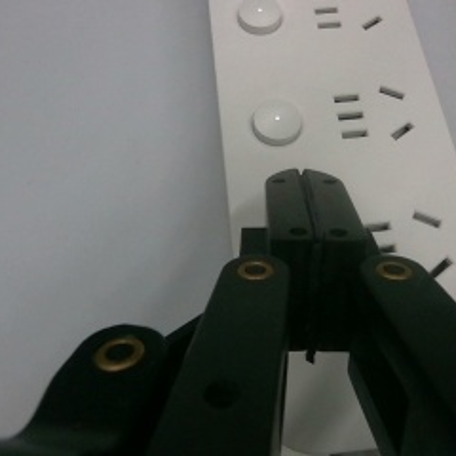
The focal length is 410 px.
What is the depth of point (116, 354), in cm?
6.1
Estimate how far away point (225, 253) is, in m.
0.142
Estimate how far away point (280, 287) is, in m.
0.070
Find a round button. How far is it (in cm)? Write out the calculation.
Location: (278, 118)
Endpoints: (253, 123), (301, 123)
Size in the image = 301 - 253 = 48 px
Actual size ≈ 1.4 cm
Distance = focal length · actual size / size in the image = 410 · 1.4 / 48 = 12.0 cm
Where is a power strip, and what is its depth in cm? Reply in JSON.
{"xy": [331, 109], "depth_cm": 12.7}
